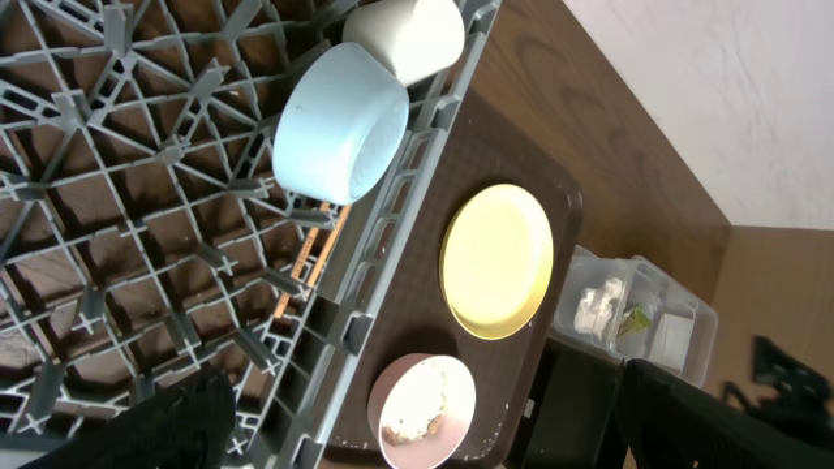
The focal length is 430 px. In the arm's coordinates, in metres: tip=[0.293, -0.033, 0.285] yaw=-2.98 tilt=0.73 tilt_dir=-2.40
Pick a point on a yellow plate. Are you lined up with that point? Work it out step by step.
Yellow plate: at (497, 253)
Where the gripper would land if lowered straight down: (195, 253)
Offset right in the image ≈ 0.330 m
Offset up in the image ≈ -0.022 m
Image right, in the arm's axes = (cos(yaw), sin(yaw)) = (cos(-2.98), sin(-2.98)) = (-0.987, -0.161)
Image up, in the arm's axes = (-sin(yaw), cos(yaw)) = (0.161, -0.987)
Move = offset right × image right + offset up × image up = 0.330 × (-0.987, -0.161) + (-0.022) × (0.161, -0.987) = (-0.329, -0.031) m
Goal = tip + move = (0.293, -0.033) + (-0.329, -0.031) = (-0.036, -0.064) m
Distance to move = √((-0.329)² + (-0.031)²) = 0.330 m
Lined up (within 0.02 m)? 0.330 ≥ 0.02, so no
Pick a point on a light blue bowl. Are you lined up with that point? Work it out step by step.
Light blue bowl: at (340, 130)
Where the gripper would land if lowered straight down: (195, 253)
Offset right in the image ≈ 0.066 m
Offset up in the image ≈ 0.084 m
Image right, in the arm's axes = (cos(yaw), sin(yaw)) = (cos(-2.98), sin(-2.98)) = (-0.987, -0.161)
Image up, in the arm's axes = (-sin(yaw), cos(yaw)) = (0.161, -0.987)
Move = offset right × image right + offset up × image up = 0.066 × (-0.987, -0.161) + 0.084 × (0.161, -0.987) = (-0.052, -0.094) m
Goal = tip + move = (0.293, -0.033) + (-0.052, -0.094) = (0.241, -0.127) m
Distance to move = √((-0.052)² + (-0.094)²) = 0.107 m
Lined up (within 0.02 m)? 0.107 ≥ 0.02, so no
